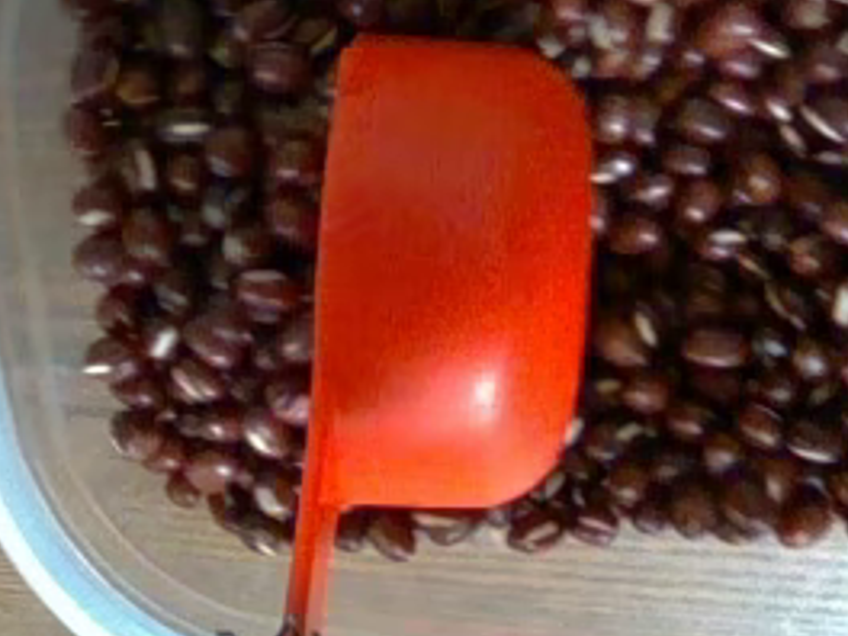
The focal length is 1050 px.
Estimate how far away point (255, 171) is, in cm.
14.5
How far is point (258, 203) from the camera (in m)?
0.146
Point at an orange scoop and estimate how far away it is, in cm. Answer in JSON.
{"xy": [451, 281], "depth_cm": 11.4}
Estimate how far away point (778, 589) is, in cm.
18.0
